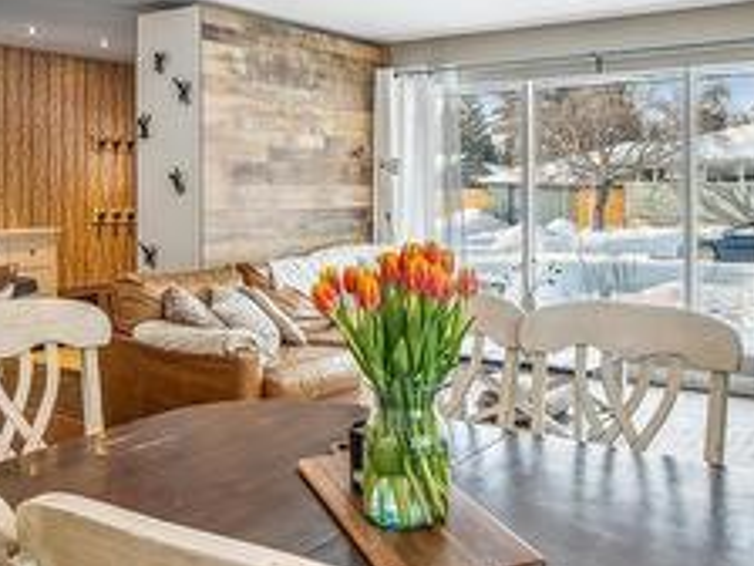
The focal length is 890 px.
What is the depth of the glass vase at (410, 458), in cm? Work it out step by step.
Opposite edges: (407, 387), (407, 531)
Real span ≈ 22.1 cm
Span in pixels = 531 - 387 = 144 px
Depth = focal length · real span / span in pixels = 890 · 22.1 / 144 = 136.6 cm
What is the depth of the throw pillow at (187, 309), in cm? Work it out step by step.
Opposite edges: (160, 313), (223, 324)
Real span ≈ 30.2 cm
Span in pixels = √((223 - 160)² + (324 - 313)²) = 64 px
Depth = focal length · real span / span in pixels = 890 · 30.2 / 64 = 420.0 cm
